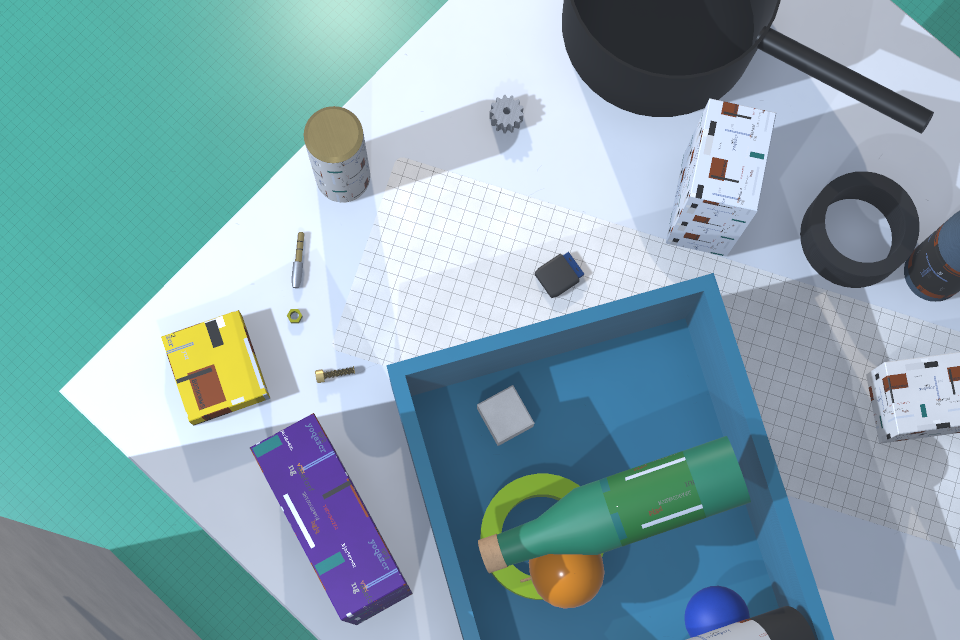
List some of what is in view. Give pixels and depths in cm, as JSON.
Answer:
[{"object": "bolt", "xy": [332, 373], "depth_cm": 149.3}, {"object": "box", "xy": [721, 177], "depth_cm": 138.0}]

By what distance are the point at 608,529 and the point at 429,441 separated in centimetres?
22.7

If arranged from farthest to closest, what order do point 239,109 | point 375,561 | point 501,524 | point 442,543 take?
point 239,109 → point 501,524 → point 442,543 → point 375,561

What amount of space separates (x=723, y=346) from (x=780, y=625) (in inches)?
9.58

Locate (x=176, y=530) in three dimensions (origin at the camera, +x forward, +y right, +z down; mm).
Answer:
(2213, -422, 293)

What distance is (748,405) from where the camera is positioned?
54.40 inches

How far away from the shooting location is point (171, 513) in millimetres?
2218

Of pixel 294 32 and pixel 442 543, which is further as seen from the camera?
pixel 294 32

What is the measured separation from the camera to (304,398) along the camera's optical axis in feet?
4.915

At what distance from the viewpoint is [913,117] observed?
1416mm

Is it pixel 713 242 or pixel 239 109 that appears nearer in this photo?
pixel 713 242

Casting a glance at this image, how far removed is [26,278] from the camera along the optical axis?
2.284 m

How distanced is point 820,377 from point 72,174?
1250mm

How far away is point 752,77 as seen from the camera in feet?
5.156

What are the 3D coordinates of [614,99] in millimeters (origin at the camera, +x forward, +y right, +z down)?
(1547, 131, -214)

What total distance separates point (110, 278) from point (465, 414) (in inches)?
37.68

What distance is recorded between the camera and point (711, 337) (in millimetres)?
1425

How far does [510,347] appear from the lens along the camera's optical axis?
1.398 m
